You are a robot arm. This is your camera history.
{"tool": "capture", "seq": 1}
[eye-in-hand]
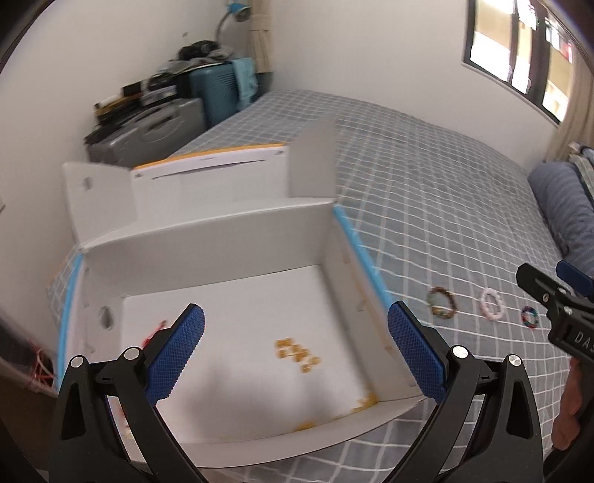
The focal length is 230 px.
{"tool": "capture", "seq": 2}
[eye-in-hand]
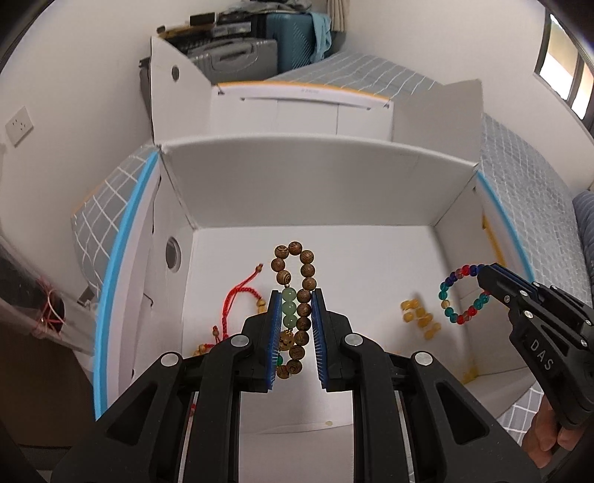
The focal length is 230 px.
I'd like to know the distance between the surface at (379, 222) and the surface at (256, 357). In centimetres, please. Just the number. 24.4
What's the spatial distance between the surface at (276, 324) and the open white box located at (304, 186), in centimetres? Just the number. 15.4
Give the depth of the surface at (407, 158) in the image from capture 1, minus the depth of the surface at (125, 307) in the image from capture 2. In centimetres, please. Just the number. 57.1
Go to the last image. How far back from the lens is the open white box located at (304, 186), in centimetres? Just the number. 21.4
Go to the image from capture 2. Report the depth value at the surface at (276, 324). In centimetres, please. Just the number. 8.8
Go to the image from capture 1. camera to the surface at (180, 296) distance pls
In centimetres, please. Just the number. 29.5
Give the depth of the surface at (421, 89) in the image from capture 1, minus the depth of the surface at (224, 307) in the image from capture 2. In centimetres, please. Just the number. 58.2
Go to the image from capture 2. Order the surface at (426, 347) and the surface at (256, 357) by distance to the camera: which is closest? surface at (256, 357)
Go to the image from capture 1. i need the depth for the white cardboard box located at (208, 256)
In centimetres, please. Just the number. 27.1
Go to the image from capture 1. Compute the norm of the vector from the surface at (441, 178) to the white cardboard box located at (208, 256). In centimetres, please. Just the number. 71.5
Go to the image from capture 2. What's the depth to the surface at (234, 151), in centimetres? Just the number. 17.1
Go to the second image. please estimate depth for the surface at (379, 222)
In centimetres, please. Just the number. 27.3
